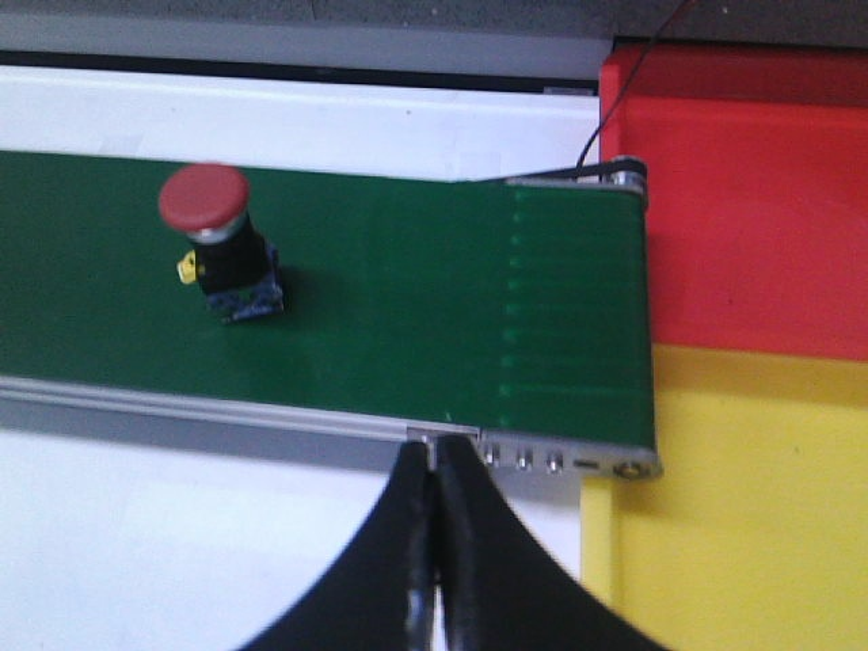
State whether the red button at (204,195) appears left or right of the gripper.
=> Left.
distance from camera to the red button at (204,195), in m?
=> 0.30 meters.
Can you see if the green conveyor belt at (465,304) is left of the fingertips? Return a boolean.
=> False
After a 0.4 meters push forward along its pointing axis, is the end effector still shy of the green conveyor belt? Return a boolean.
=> False
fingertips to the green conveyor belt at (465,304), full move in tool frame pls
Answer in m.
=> 0.01 meters to the right, 0.05 meters down, 0.22 meters forward.
